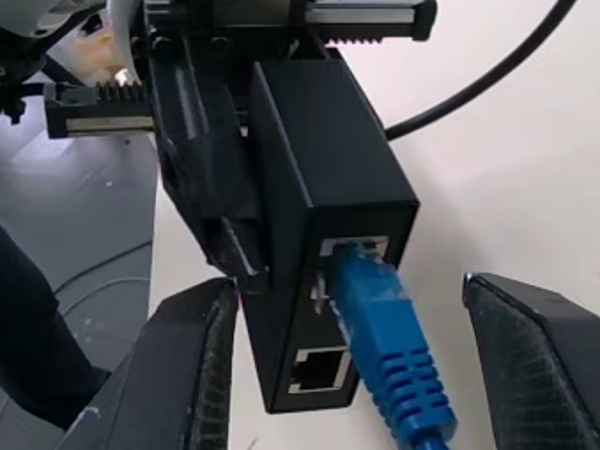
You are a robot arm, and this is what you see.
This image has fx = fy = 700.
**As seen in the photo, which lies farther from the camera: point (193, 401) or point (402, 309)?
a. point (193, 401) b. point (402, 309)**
b. point (402, 309)

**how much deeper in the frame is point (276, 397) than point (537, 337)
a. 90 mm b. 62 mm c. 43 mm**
b. 62 mm

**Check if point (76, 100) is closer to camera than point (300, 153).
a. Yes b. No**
b. No

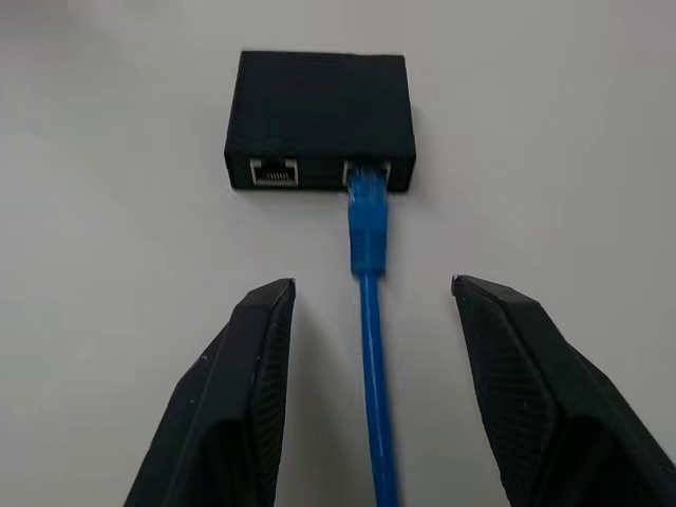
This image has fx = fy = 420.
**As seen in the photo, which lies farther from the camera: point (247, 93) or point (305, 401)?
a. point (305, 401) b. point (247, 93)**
b. point (247, 93)

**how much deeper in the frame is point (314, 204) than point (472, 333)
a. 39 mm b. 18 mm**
a. 39 mm

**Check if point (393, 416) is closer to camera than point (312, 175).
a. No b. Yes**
b. Yes

